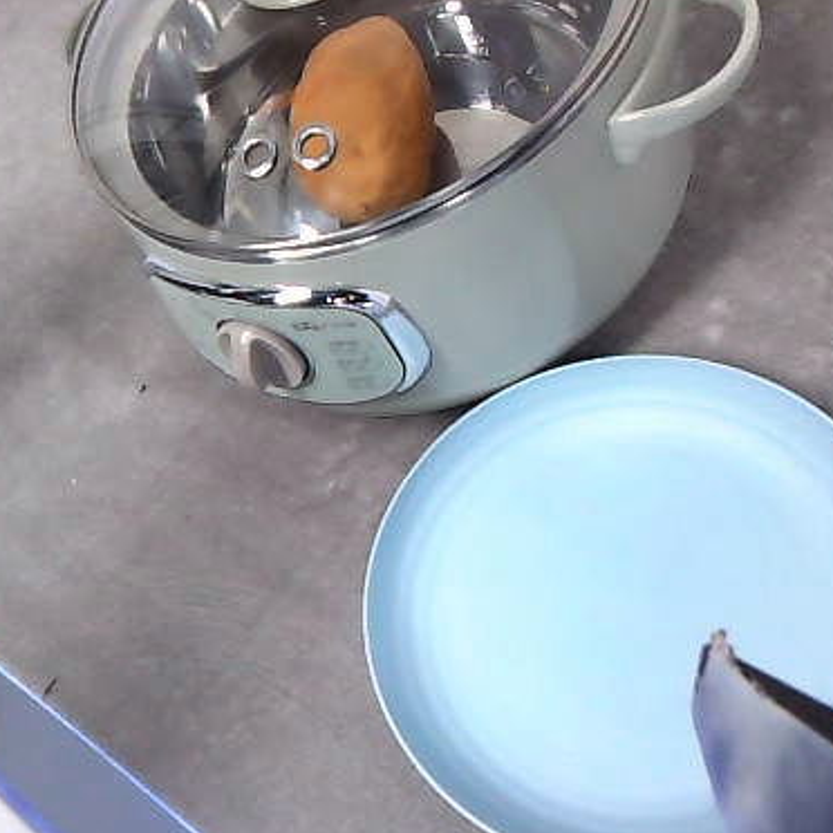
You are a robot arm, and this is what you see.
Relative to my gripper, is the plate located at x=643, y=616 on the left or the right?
Right
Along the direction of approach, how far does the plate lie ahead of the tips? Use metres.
0.227 m
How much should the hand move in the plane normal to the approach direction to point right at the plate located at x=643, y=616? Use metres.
Right 0.115 m, down 0.119 m
